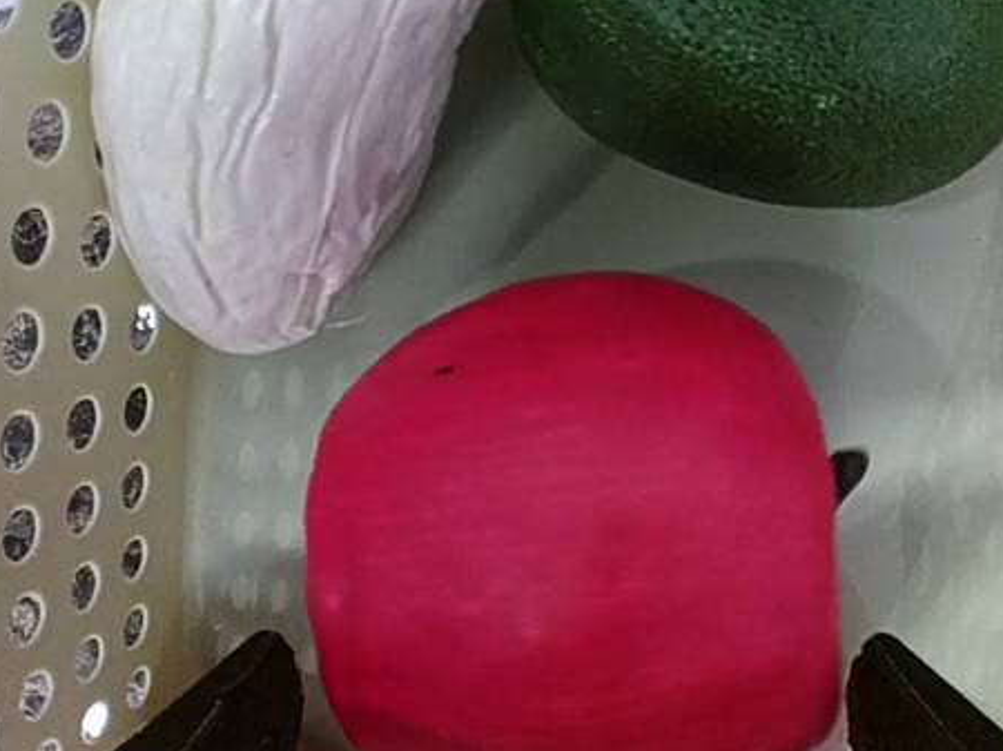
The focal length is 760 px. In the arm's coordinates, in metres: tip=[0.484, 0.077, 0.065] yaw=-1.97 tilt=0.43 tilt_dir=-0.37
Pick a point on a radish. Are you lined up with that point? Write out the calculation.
Radish: at (571, 506)
Where the gripper would land: (575, 682)
Offset right in the image ≈ 0.000 m
Offset up in the image ≈ 0.031 m
Image right, in the arm's axes = (cos(yaw), sin(yaw)) = (cos(-1.97), sin(-1.97)) = (-0.389, -0.921)
Image up, in the arm's axes = (-sin(yaw), cos(yaw)) = (0.921, -0.389)
Move = offset right · image right + offset up · image up = 0.000 · (-0.389, -0.921) + 0.031 · (0.921, -0.389) = (0.029, -0.012) m
Target = tip + move = (0.484, 0.077) + (0.029, -0.012) = (0.513, 0.065) m
Distance to move = √(0.029² + (-0.012)²) = 0.031 m
Lined up (within 0.02 m)? 0.031 ≥ 0.02, so no
